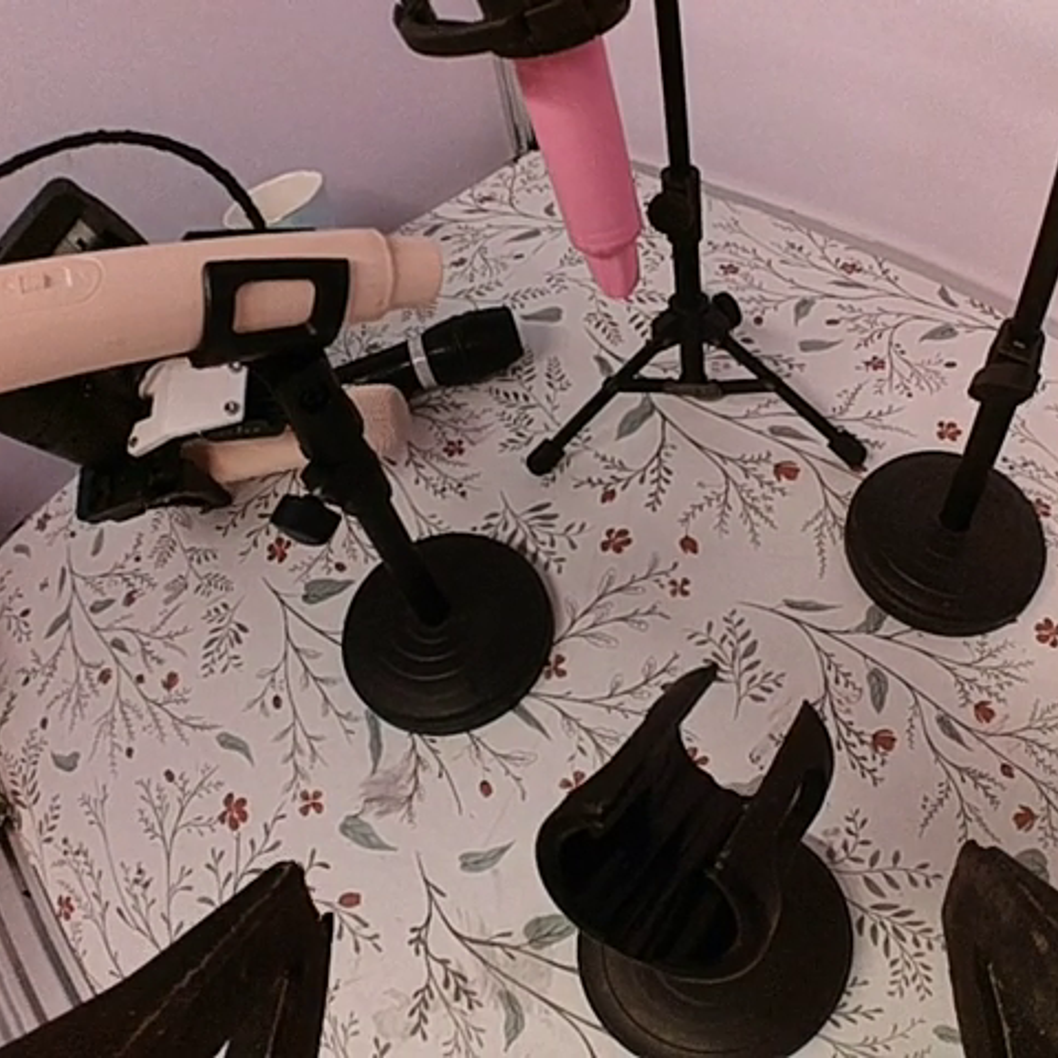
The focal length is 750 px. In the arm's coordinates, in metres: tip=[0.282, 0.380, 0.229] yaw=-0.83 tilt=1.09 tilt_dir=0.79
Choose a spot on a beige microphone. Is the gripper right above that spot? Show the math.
Beige microphone: pixel (3, 329)
Spot straight below the gripper: (650, 928)
Gap right in the image ≈ -0.151 m
Gap up in the image ≈ 0.109 m
Image right, in the arm's axes = (cos(yaw), sin(yaw)) = (cos(-0.83), sin(-0.83)) = (0.675, -0.738)
Image up, in the arm's axes = (-sin(yaw), cos(yaw)) = (0.738, 0.675)
Move = gap right × image right + gap up × image up = -0.151 × (0.675, -0.738) + 0.109 × (0.738, 0.675) = (-0.021, 0.185) m
Goal = tip + move = (0.282, 0.380) + (-0.021, 0.185) = (0.261, 0.565) m
Length of the move = √((-0.021)² + 0.185²) = 0.186 m
Lined up (within 0.02 m)? 0.186 ≥ 0.02, so no
